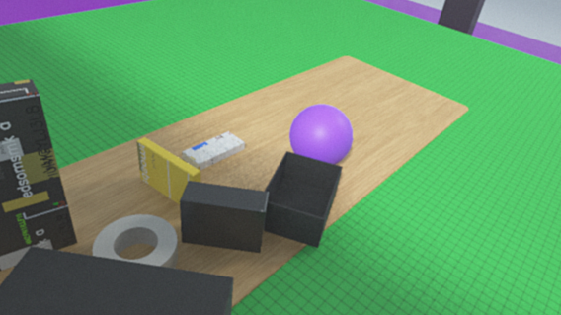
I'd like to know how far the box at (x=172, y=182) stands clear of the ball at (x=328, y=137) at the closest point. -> Approx. 4.3 in
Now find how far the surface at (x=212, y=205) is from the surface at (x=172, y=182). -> Approx. 2.7 in
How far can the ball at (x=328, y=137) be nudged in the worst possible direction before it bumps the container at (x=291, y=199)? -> Approx. 0.4 in
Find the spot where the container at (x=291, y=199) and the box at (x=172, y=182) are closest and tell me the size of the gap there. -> Approx. 2.1 in
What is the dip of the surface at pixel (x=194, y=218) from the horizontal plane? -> Approx. 90°
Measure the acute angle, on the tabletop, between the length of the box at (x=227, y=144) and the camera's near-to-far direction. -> Approx. 39°
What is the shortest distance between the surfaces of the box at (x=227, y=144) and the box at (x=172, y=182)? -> Approx. 1.4 in
